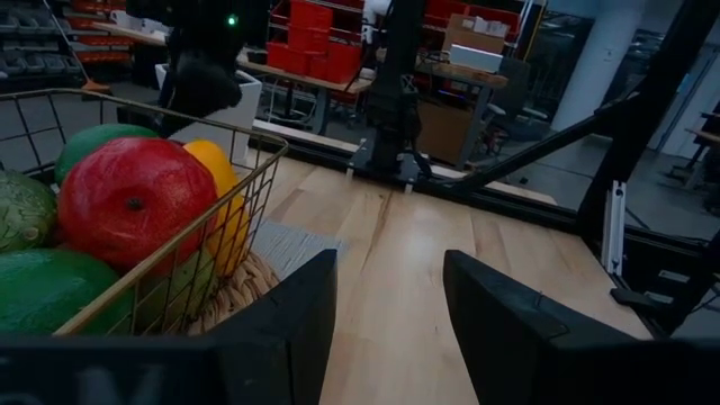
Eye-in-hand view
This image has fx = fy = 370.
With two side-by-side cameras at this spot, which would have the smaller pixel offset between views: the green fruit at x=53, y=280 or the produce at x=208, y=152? the produce
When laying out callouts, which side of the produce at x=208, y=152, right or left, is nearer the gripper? right
